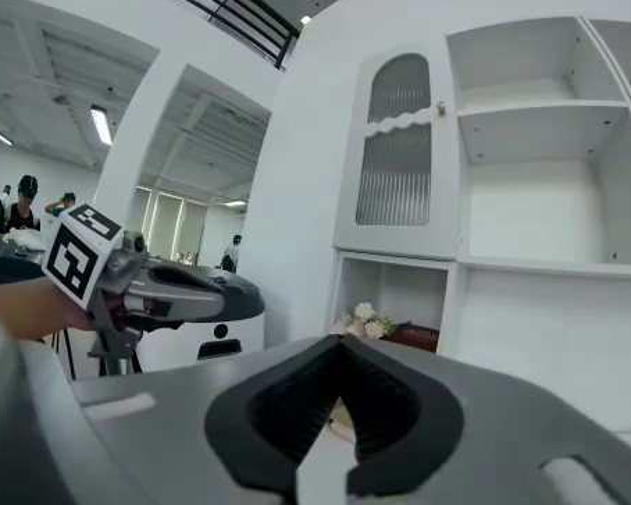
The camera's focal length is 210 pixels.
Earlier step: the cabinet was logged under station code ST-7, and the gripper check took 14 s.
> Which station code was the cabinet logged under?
The cabinet was logged under station code ST-7.
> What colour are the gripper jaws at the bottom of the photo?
The gripper jaws are black.
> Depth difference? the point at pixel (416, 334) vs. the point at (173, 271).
approximately 26.0cm
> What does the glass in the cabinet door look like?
Ribbed, with vertical lines
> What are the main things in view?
Gripper jaws, another hand-held gripper, a white cabinet, flowers, people in the background
